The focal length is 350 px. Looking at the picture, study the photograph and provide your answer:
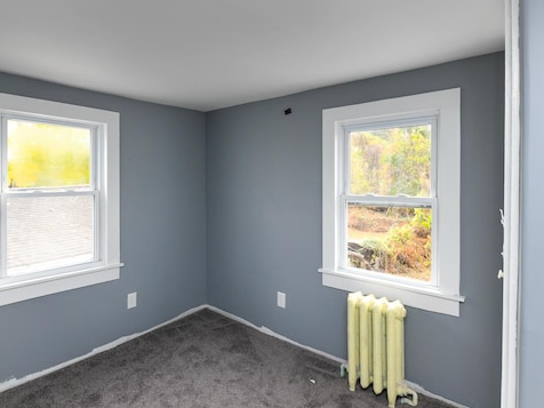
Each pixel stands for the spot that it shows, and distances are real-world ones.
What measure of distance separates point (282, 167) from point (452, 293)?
1.59 m

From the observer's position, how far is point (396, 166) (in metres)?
2.55

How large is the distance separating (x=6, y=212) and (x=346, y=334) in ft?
8.67

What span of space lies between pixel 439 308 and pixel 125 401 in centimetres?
212

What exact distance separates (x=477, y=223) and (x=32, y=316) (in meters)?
3.06

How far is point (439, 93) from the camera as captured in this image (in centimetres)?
226

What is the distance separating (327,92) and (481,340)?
1.99 meters

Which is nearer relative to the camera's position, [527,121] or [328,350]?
[527,121]

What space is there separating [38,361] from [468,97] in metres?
3.41

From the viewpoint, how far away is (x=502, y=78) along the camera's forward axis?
2.07 meters

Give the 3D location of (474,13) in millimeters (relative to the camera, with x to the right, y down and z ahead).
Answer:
(903, -856, 1613)

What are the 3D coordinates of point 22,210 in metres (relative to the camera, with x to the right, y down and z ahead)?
(-1.82, 0.05, 2.38)

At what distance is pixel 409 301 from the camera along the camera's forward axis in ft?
7.92

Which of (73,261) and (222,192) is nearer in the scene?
(73,261)

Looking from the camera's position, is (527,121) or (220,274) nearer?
(527,121)

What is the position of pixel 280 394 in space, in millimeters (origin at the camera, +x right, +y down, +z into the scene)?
(51, 1276, 2323)

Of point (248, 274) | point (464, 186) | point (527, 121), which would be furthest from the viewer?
point (248, 274)

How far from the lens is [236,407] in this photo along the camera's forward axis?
2.18m

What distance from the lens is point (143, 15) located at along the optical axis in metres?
1.50

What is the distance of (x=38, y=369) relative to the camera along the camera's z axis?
241 centimetres

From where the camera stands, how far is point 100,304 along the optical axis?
280cm

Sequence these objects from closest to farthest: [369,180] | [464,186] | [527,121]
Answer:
[527,121] < [464,186] < [369,180]

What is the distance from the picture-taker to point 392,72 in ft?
7.98
